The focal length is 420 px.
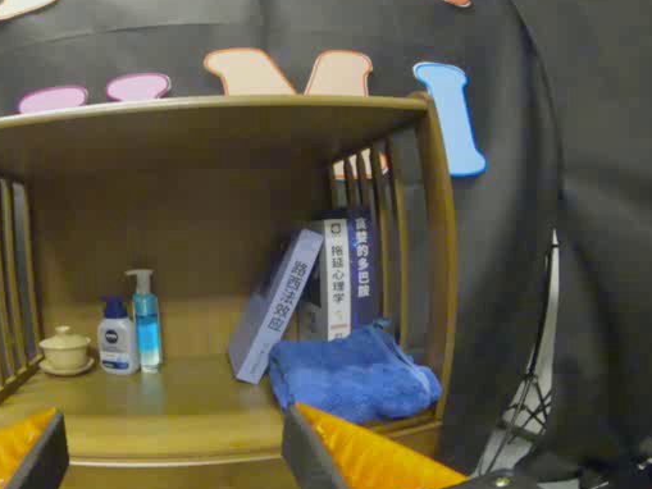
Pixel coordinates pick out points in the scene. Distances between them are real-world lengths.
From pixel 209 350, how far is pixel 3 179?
47.9 cm

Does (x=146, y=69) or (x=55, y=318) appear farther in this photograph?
(x=146, y=69)

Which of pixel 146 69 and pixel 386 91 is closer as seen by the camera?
pixel 146 69

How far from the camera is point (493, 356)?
0.995 meters

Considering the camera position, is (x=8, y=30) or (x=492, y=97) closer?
(x=8, y=30)

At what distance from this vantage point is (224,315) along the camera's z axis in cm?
70.7

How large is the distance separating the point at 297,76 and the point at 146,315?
63.1 centimetres

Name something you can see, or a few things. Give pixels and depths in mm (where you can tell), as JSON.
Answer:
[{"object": "countertop", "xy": [144, 412], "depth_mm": 434}, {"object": "small lidded cup", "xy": [67, 350], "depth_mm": 519}, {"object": "blue pump bottle", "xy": [145, 320], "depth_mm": 589}, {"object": "wooden cabinet", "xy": [179, 165]}, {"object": "folded blue towel", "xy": [351, 378], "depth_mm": 436}]

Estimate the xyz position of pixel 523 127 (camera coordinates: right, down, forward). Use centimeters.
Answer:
(56.0, -34.4, 100.1)

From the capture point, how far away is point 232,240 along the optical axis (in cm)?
71.4

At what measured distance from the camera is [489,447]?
3.600ft

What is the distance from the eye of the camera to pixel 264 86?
805 millimetres

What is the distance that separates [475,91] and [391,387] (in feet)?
2.920

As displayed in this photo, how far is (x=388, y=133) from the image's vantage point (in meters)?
0.542

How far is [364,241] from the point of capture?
59.7cm

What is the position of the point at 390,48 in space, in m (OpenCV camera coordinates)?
(0.195, -0.530, 0.913)

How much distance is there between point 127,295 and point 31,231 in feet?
0.702

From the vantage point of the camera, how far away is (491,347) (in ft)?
3.245
